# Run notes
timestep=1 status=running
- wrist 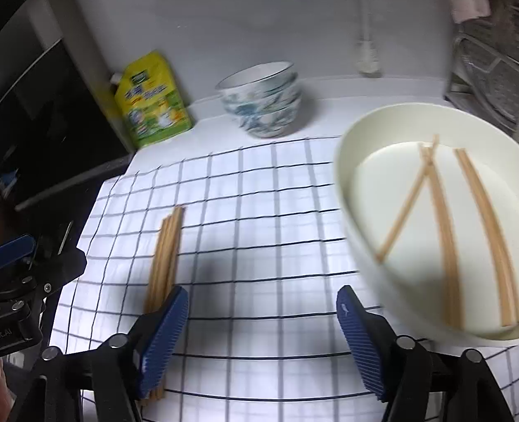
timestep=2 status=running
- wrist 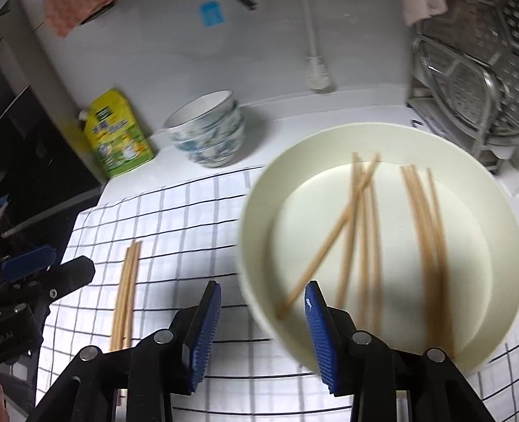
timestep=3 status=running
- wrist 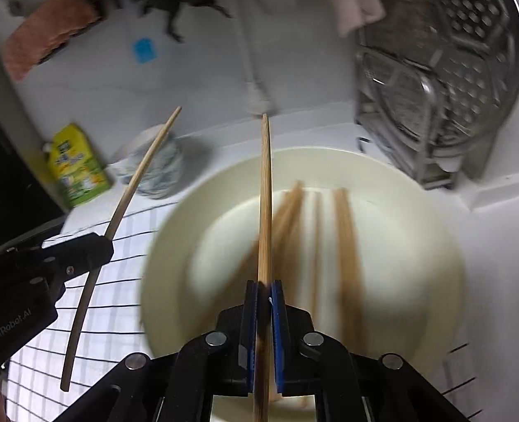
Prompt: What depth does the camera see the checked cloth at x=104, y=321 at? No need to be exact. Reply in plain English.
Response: The distance between the camera and the checked cloth at x=104, y=321 comes out to 277 millimeters.

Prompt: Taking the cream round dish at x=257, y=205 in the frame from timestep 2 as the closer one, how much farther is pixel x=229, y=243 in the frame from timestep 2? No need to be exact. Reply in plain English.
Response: With the cream round dish at x=257, y=205 in the frame from timestep 2 set to zero depth, pixel x=229, y=243 in the frame from timestep 2 sits at 58 millimeters.

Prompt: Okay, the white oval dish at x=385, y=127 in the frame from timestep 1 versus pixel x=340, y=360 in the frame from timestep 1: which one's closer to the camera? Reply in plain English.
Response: The nearer to the camera, of the white oval dish at x=385, y=127 in the frame from timestep 1 and pixel x=340, y=360 in the frame from timestep 1, is pixel x=340, y=360 in the frame from timestep 1.

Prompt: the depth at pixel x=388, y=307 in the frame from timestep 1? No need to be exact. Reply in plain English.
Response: Seen from the camera, pixel x=388, y=307 in the frame from timestep 1 lies at a depth of 182 millimeters.

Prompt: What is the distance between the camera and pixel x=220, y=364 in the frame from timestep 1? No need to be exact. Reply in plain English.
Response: In camera coordinates, pixel x=220, y=364 in the frame from timestep 1 has a depth of 203 millimeters.

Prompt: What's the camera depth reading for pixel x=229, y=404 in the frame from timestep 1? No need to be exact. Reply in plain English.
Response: The depth of pixel x=229, y=404 in the frame from timestep 1 is 175 millimeters.

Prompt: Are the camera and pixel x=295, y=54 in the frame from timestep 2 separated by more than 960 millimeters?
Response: No.

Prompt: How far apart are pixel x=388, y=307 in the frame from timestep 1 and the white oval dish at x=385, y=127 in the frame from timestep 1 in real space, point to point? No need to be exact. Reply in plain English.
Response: The vector from pixel x=388, y=307 in the frame from timestep 1 to the white oval dish at x=385, y=127 in the frame from timestep 1 has a length of 214 millimeters.

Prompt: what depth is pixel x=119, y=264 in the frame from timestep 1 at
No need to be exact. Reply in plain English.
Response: Pixel x=119, y=264 in the frame from timestep 1 is at a depth of 302 millimeters.

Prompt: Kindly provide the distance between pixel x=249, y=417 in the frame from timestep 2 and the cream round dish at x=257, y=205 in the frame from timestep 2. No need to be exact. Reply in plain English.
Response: Taking depth into account, pixel x=249, y=417 in the frame from timestep 2 and the cream round dish at x=257, y=205 in the frame from timestep 2 are 215 millimeters apart.

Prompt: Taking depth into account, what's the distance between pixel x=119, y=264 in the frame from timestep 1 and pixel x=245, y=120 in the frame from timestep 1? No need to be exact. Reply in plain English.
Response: Pixel x=245, y=120 in the frame from timestep 1 lies at a distance from pixel x=119, y=264 in the frame from timestep 1 of about 270 millimeters.

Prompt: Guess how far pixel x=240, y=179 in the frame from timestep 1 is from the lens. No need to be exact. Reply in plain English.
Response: Pixel x=240, y=179 in the frame from timestep 1 appears at a camera distance of 345 millimeters.

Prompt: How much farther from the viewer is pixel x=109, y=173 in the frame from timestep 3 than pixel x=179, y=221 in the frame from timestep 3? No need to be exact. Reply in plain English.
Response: Behind pixel x=179, y=221 in the frame from timestep 3, at a greater camera distance, sits pixel x=109, y=173 in the frame from timestep 3, by 223 millimeters.

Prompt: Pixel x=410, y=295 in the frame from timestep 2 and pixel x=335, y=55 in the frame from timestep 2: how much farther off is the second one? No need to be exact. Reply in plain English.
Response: The range offset of pixel x=335, y=55 in the frame from timestep 2 beyond pixel x=410, y=295 in the frame from timestep 2 is 182 millimeters.

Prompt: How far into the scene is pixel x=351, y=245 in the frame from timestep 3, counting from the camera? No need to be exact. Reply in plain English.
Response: Pixel x=351, y=245 in the frame from timestep 3 has a depth from the camera of 254 millimeters.

